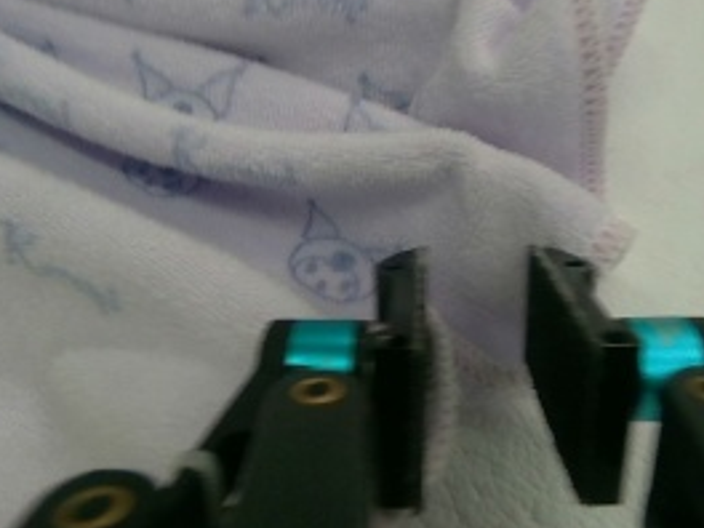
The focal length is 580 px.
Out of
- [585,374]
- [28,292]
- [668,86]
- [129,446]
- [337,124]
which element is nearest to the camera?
[585,374]

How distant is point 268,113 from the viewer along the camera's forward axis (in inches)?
5.85

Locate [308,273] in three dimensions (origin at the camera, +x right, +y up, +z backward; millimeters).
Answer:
(-9, -2, -120)

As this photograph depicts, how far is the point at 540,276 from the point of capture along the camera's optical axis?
3.53 inches

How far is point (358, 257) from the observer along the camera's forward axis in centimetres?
11.9

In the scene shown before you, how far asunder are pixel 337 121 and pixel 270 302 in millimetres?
52

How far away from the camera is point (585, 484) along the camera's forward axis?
0.240 ft

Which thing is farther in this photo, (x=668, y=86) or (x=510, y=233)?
(x=668, y=86)

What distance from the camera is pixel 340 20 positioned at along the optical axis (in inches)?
6.28

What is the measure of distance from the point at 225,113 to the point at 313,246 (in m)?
0.05

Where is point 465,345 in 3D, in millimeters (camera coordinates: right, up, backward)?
(21, -15, -106)

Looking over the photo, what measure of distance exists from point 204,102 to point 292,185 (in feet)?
0.15

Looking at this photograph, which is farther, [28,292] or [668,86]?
[668,86]

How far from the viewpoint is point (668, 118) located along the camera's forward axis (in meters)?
0.16

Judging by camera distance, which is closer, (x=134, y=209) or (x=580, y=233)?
(x=580, y=233)

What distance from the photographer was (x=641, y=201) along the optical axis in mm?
142

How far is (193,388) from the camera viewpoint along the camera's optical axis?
101 mm

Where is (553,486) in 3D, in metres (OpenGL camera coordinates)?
(0.038, -0.042, -0.104)

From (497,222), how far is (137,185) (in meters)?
0.09

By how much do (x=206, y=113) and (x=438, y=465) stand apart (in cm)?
10.4

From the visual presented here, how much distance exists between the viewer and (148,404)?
0.10 m

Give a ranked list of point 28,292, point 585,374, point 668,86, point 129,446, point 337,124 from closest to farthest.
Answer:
point 585,374 < point 129,446 < point 28,292 < point 337,124 < point 668,86

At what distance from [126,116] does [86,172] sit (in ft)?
0.06
